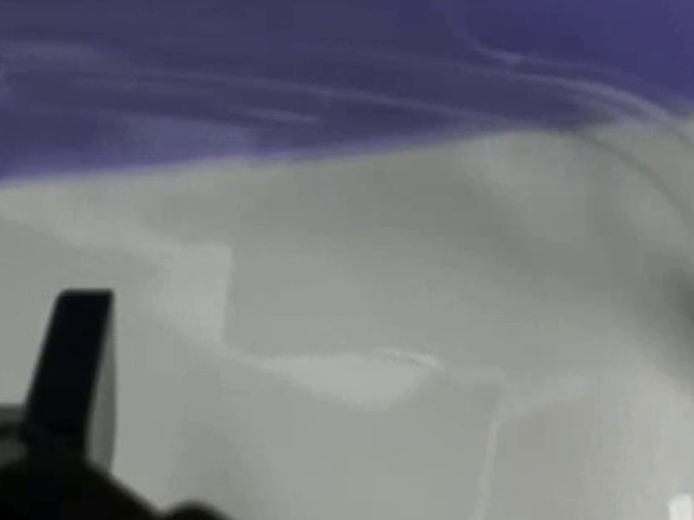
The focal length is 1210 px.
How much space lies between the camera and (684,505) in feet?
0.61

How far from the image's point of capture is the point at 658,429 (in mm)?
185

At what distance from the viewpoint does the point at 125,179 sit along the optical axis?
220 millimetres

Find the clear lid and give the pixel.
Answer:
(380, 365)

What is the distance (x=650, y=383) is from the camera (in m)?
0.19

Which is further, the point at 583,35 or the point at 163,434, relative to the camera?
the point at 163,434

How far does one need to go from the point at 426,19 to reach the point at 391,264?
40mm

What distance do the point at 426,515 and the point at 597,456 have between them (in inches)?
1.14

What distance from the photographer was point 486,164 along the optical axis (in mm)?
195

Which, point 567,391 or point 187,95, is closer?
point 567,391

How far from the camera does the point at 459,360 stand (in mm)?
197

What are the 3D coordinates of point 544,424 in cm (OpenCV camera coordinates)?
(3.0, 2.5, 19.2)

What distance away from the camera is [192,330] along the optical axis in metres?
0.21

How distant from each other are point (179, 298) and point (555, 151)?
7.1cm

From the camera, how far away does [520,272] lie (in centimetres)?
19.3

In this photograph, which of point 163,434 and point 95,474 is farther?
point 163,434

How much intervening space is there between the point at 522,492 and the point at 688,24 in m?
0.07

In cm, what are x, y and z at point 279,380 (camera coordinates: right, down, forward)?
(-1.2, 2.0, 20.9)
